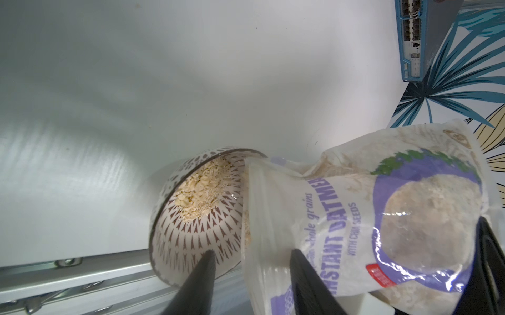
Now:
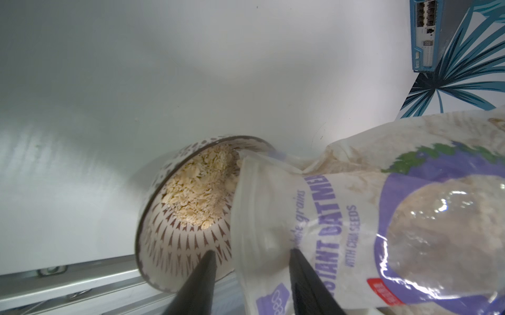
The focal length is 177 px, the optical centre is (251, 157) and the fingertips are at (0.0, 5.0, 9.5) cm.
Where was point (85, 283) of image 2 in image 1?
[98, 275]
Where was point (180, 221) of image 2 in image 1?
[184, 223]
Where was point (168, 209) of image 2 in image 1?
[174, 213]
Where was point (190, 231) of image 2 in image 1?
[194, 232]
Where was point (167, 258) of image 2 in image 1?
[175, 257]
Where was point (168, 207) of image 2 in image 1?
[175, 211]
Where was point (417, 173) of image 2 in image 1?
[398, 174]
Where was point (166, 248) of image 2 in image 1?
[174, 249]
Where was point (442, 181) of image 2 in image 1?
[417, 180]
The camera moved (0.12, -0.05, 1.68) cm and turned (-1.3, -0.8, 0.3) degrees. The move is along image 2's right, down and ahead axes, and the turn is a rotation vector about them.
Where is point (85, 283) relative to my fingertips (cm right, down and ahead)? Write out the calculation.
Same point in image 1: (98, 275)
Lens distortion: small
Without the rotation = (98, 275) rotated by (1.3, 0.8, -0.3) degrees = (105, 269)
Disparity in x = 105 - 85 = 20 px
Pixels from centre = 105 - 251 = -146 px
Depth = (focal length * move right - pixels from centre * move ahead) / disparity = (177 * 0.12 - (-146) * 1.68) / 20 = (21.24 - (-245.28)) / 20 = 266.52 / 20 = 13.3 cm
Right of the camera ≈ -12.6 cm
Down from the camera ≈ 9.0 cm
Offset = (right, down, depth) - fingertips = (-12.6, 9.0, 13.3) - (0.0, 5.0, 9.5) = (-12.6, 4.0, 3.8) cm
Between the fingers? no
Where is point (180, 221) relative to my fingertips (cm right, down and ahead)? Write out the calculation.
Same point in image 1: (184, 223)
Lens distortion: small
Without the rotation = (184, 223) rotated by (1.3, 0.8, -0.3) degrees = (188, 218)
Disparity in x = 188 - 180 = 8 px, too small to triangulate
Estimated depth ≈ 14.7 cm
Right of the camera ≈ -6.0 cm
Down from the camera ≈ 5.0 cm
Offset = (right, down, depth) - fingertips = (-6.0, 5.0, 14.7) - (0.0, 5.0, 9.5) = (-6.0, 0.0, 5.2) cm
Between the fingers? no
